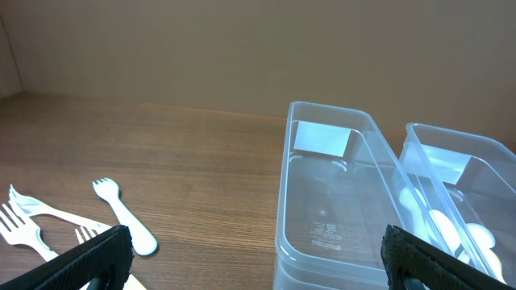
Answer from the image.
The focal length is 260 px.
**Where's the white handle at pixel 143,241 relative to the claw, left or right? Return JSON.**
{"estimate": "left"}

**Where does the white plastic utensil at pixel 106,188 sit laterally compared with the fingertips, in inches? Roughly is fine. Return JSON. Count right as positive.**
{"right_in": -8}

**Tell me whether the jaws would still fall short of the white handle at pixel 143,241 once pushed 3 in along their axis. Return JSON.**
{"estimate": true}

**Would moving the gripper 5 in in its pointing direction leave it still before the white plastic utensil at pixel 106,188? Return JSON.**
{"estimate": true}

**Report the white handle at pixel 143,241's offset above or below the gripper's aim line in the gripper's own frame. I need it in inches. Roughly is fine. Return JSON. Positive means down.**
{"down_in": 6}

